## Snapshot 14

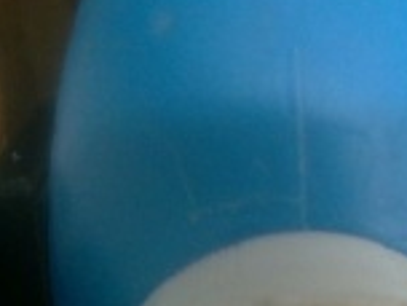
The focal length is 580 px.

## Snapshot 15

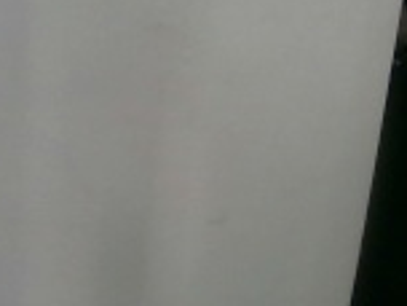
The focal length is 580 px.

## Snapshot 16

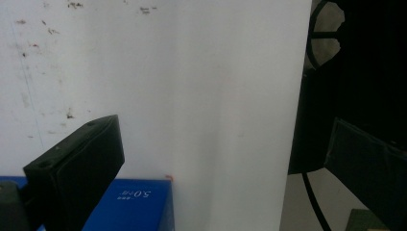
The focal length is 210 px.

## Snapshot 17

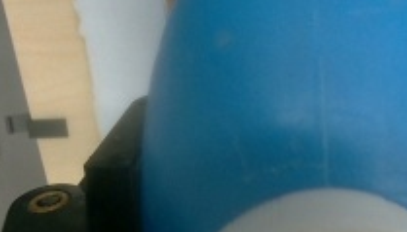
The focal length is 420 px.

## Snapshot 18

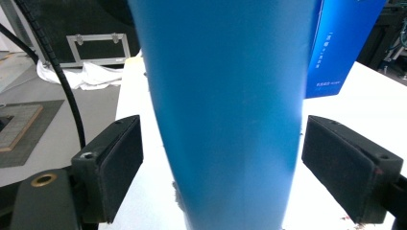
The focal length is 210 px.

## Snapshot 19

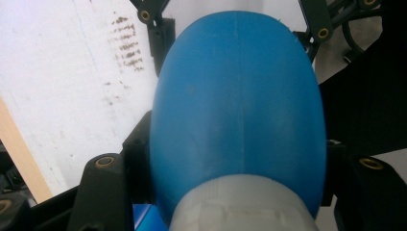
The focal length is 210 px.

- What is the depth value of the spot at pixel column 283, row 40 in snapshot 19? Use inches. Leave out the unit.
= 2.9
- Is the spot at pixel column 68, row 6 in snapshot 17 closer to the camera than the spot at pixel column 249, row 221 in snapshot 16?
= no
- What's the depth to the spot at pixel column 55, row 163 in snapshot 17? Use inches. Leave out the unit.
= 19.6
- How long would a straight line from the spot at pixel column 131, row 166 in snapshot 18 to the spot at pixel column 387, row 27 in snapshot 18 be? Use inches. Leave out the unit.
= 81.4
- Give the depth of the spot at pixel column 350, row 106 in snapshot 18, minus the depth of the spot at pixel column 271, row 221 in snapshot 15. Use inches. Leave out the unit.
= 3.9
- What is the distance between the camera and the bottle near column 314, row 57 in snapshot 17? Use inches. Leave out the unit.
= 2.6
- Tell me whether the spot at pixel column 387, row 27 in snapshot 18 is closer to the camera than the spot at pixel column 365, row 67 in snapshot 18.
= no
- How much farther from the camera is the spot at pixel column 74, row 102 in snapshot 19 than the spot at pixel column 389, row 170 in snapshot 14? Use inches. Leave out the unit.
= 10.6
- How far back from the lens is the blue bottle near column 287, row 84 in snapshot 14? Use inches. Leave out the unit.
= 2.7
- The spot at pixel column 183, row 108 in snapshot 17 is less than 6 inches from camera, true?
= yes
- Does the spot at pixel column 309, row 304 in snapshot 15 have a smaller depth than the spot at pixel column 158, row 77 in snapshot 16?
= no
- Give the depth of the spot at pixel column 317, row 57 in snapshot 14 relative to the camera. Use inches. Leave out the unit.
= 2.7
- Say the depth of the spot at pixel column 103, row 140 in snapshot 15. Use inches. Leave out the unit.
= 9.0
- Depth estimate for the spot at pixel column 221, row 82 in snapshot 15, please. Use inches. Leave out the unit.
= 9.0
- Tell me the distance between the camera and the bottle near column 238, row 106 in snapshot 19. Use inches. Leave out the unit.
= 2.6
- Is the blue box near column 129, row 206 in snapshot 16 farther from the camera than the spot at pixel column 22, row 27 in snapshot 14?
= yes
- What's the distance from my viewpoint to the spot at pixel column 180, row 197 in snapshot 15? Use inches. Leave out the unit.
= 9.4
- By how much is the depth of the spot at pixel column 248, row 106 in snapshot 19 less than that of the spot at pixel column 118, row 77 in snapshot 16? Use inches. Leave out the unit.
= 6.1
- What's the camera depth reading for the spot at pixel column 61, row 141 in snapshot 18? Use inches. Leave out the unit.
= 49.7
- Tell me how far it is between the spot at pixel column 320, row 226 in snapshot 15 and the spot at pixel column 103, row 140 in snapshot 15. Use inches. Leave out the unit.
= 3.8
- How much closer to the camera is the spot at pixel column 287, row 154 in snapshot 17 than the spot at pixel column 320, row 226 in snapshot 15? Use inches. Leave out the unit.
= 7.4
